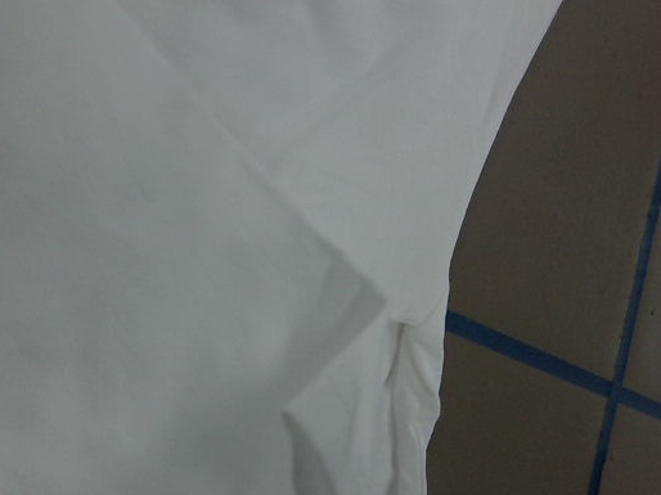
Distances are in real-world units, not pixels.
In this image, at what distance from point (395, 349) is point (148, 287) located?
0.353 ft

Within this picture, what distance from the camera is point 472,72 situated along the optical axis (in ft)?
0.953

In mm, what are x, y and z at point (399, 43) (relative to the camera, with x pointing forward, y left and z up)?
(265, -30, 90)

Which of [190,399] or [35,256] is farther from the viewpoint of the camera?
[190,399]

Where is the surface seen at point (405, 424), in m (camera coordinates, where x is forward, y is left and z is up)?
(0.251, -0.032, -0.075)

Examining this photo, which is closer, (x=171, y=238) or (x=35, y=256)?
(x=35, y=256)

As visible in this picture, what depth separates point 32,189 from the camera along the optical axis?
7.24 inches

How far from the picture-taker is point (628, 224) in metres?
0.361

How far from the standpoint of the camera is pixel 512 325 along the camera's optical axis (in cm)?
30.5

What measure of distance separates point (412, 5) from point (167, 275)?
162mm

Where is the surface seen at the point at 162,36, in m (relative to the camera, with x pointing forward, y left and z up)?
(0.208, 0.058, 0.072)

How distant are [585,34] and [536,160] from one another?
87 mm

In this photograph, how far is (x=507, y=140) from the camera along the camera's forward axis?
0.304 meters

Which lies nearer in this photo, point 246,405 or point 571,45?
point 246,405

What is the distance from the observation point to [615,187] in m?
0.355

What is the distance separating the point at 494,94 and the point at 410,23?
0.060 meters

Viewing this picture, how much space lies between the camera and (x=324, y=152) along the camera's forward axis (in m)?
0.242

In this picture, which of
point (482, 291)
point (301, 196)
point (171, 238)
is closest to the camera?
point (171, 238)

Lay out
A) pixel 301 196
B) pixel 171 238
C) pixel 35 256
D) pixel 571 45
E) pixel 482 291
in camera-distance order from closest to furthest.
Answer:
pixel 35 256 < pixel 171 238 < pixel 301 196 < pixel 482 291 < pixel 571 45

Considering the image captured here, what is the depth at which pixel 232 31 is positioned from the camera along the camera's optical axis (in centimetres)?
22.1

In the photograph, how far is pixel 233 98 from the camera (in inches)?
8.72

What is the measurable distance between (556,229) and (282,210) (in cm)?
17.0

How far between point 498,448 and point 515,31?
212 millimetres
